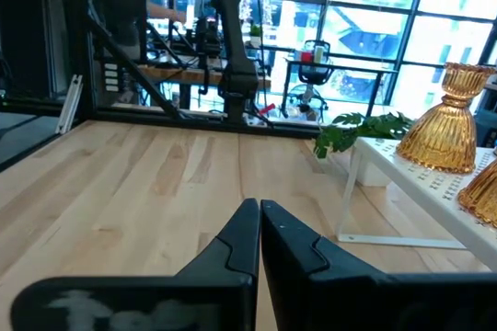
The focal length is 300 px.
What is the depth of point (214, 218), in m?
0.411
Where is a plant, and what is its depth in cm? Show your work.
Pixel: (387, 127)
Edge pixels: (316, 140), (406, 117)
Span in pixels = √((406 − 316)² + (140 − 117)²) = 93 px
True span ≈ 15.8 cm
Distance = focal length × true span ÷ span in pixels = 300 × 15.8 ÷ 93 = 51.0 cm
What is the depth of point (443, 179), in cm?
25.0
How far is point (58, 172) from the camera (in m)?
0.484
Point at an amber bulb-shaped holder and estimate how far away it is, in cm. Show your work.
Pixel: (437, 143)
Edge pixels: (433, 169), (455, 63)
Span in pixels = √((455 − 433)² + (169 − 63)²) = 108 px
True span ≈ 9.3 cm
Distance = focal length × true span ÷ span in pixels = 300 × 9.3 ÷ 108 = 25.8 cm
